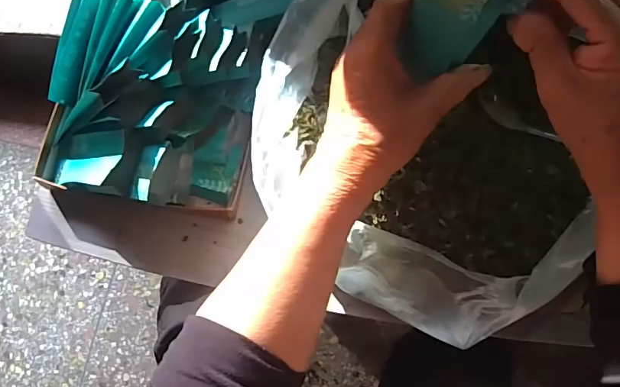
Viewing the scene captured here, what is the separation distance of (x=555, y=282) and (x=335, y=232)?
0.708 feet

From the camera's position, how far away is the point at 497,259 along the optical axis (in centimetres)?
37.3

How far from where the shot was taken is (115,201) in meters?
0.441

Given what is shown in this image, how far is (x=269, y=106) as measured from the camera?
1.163 ft

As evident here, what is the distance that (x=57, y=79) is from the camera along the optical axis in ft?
1.390

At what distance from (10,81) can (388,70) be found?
2.511m

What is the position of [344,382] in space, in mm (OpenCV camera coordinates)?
(71, 386, 903)

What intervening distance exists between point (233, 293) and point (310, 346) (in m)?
0.061

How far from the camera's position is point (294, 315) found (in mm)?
279

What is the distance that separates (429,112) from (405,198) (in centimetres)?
9.3

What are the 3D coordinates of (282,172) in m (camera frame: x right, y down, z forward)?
(-0.021, -0.016, 0.357)

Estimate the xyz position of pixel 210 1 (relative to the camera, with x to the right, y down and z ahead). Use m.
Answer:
(-0.105, -0.204, 0.460)

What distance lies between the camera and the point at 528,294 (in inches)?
13.85

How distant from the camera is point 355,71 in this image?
276 millimetres

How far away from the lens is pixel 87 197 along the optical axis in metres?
0.437

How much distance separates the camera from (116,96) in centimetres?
36.8
